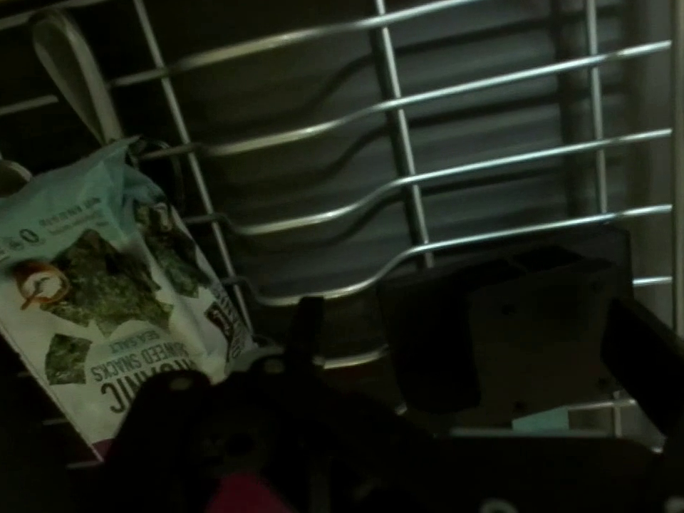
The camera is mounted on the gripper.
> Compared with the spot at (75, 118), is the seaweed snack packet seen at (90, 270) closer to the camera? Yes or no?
Yes.
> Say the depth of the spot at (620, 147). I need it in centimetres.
21.4 cm.
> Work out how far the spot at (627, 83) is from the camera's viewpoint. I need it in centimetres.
20.6 cm.
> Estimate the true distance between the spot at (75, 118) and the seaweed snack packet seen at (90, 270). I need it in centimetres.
7.7 cm.
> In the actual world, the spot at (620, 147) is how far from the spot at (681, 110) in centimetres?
5.7 cm.
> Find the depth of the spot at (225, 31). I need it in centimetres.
21.4 cm.
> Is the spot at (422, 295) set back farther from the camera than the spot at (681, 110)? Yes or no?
Yes.
